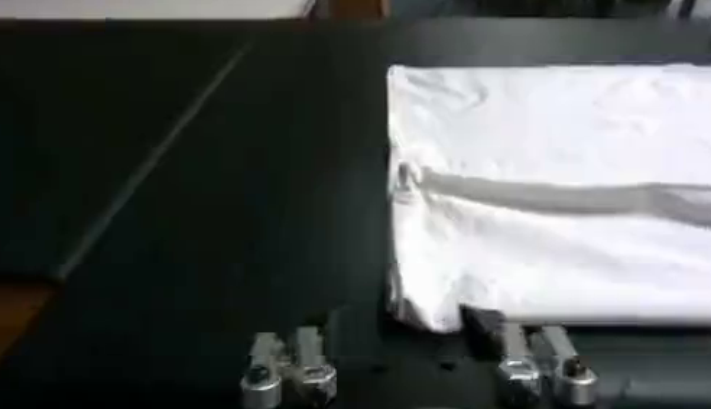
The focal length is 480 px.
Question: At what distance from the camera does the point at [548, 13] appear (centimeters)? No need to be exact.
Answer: 159 centimeters.

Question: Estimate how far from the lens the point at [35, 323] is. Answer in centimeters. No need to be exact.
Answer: 28 centimeters.

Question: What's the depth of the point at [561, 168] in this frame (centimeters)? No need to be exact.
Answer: 35 centimeters.

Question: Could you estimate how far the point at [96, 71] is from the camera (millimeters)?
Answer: 576 millimeters.

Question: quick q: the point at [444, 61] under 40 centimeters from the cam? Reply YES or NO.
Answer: NO.

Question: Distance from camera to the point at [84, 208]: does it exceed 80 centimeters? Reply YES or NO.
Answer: NO.

